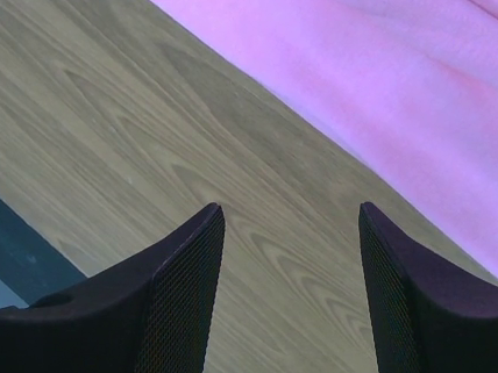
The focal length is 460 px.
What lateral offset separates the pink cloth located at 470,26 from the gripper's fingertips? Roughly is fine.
About 3 inches right, I think.

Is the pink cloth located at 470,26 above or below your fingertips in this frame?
The pink cloth located at 470,26 appears above the fingertips in the frame.

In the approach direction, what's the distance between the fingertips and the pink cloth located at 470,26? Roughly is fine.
3 inches or so.

